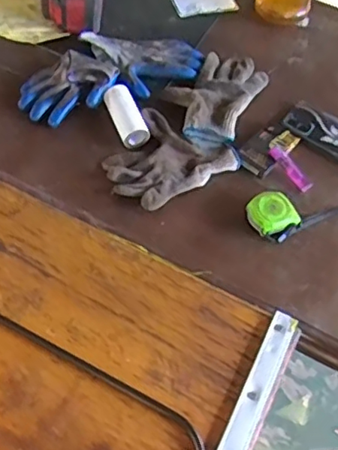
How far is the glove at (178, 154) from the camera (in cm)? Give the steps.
Endpoints: (143, 114), (239, 163)
Physical span: about 15.6 cm
Span in the image = sqrt((239 - 143)^2 + (163 - 114)^2) = 108 px
Focal length: about 570 px
Depth = focal length * physical span / span in the image = 570 * 15.6 / 108 = 82.3 cm
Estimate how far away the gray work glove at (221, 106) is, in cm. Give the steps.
Endpoints: (182, 134), (263, 71)
Physical span: about 16.5 cm
Span in the image = sqrt((263 - 182)^2 + (134 - 71)^2) = 103 px
Depth = focal length * physical span / span in the image = 570 * 16.5 / 103 = 91.3 cm
